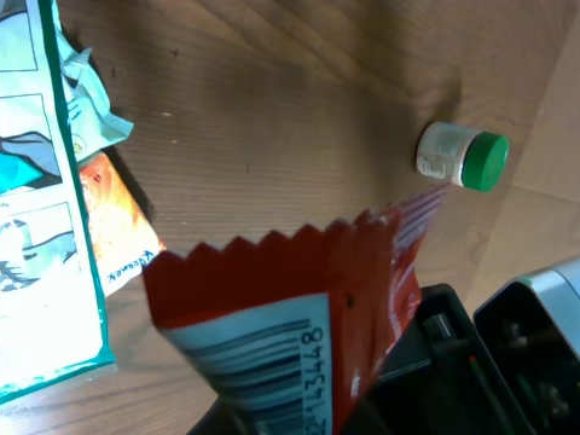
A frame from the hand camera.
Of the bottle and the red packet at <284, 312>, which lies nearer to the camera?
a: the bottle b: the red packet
b
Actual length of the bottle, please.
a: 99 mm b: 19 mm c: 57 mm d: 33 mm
a
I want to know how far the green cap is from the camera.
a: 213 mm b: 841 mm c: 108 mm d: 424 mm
d
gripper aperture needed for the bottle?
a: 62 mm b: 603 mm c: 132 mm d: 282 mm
a
